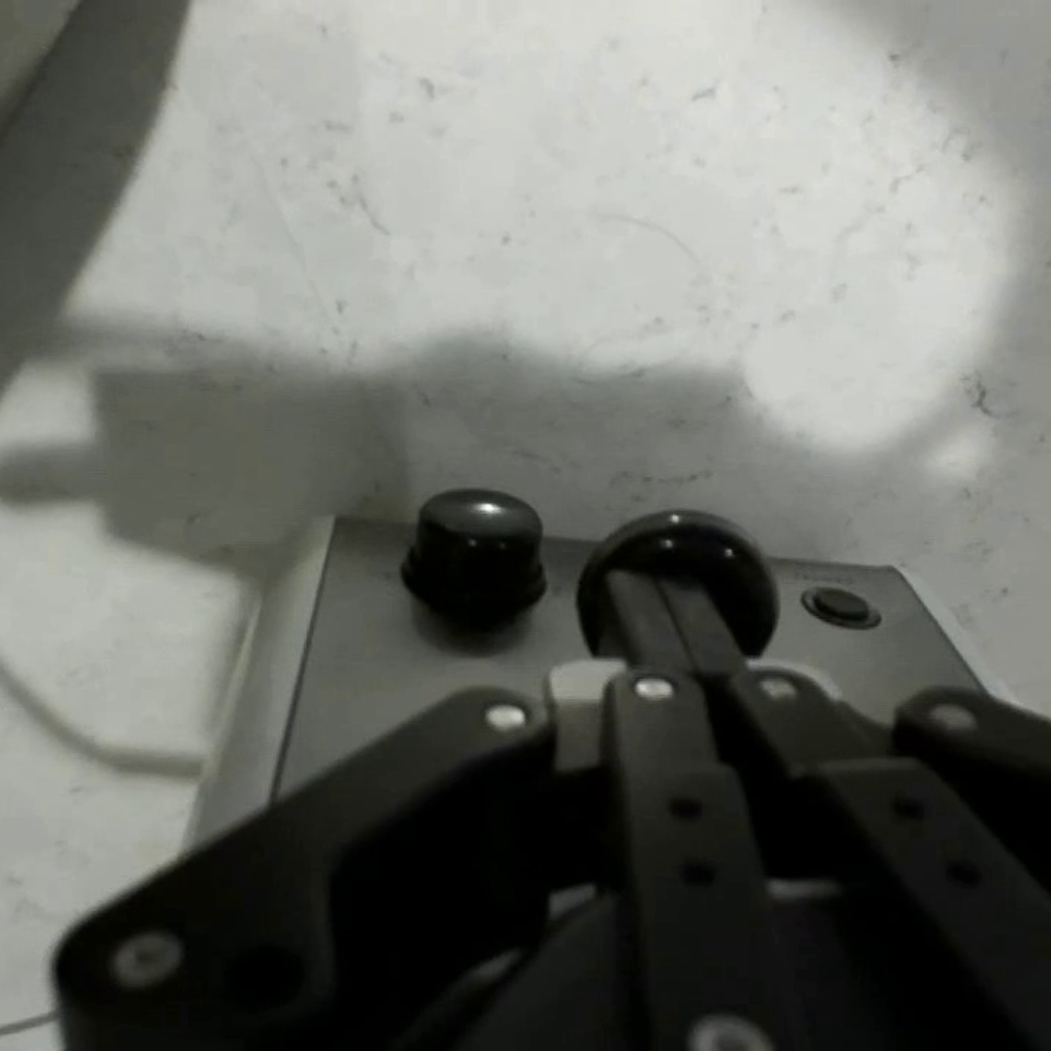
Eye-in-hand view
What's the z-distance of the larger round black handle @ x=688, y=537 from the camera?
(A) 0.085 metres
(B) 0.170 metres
B
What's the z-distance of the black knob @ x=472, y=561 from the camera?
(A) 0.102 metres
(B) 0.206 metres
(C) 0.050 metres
B
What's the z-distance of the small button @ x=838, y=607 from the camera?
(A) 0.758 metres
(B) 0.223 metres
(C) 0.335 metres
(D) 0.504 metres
B
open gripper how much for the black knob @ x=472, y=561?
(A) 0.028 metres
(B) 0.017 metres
A
